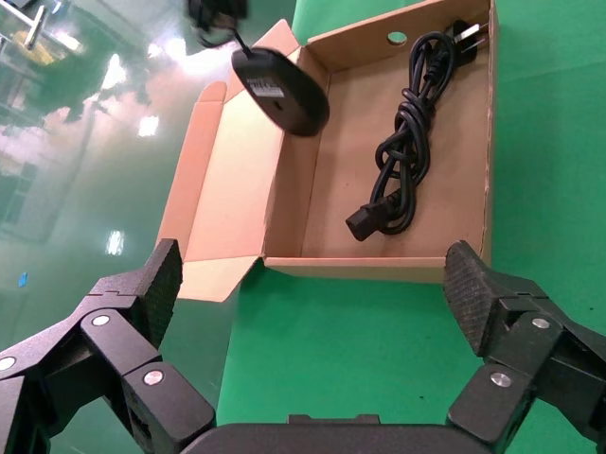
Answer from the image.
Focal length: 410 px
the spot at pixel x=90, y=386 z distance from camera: 10.1 centimetres
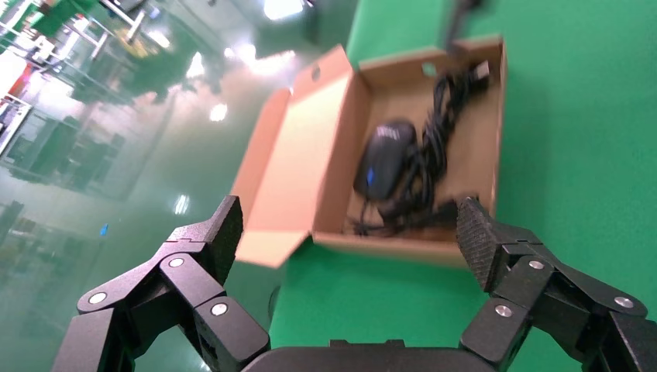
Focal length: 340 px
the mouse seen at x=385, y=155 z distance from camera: 40.7 centimetres
